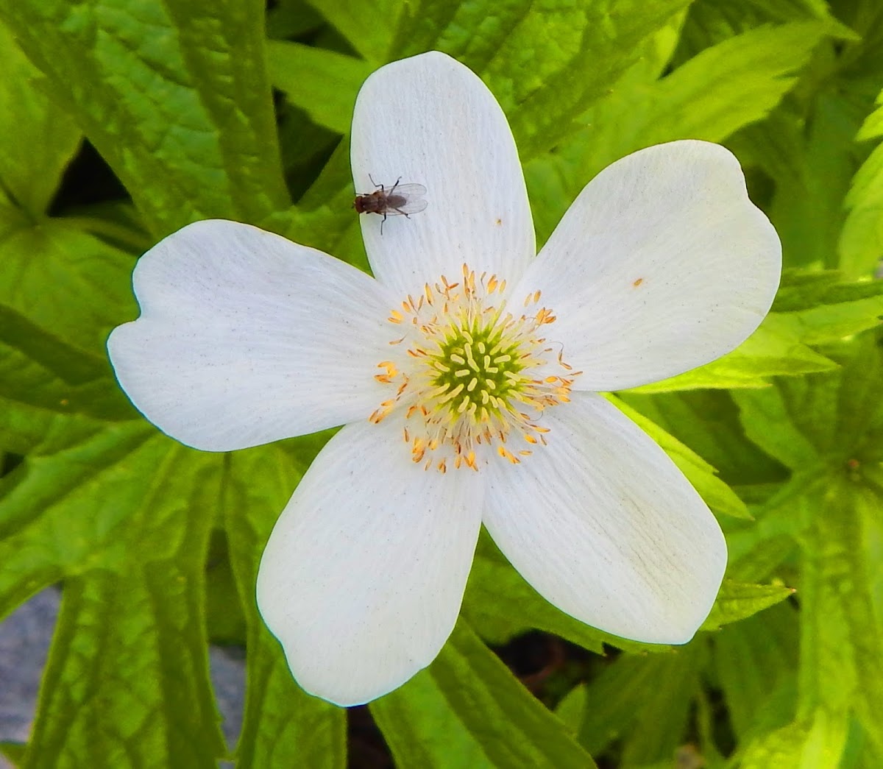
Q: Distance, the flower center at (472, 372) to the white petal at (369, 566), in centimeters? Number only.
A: 1.5
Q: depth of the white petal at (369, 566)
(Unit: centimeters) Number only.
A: 7.6
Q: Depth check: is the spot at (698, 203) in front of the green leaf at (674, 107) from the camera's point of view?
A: yes
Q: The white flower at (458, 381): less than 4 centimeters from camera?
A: no
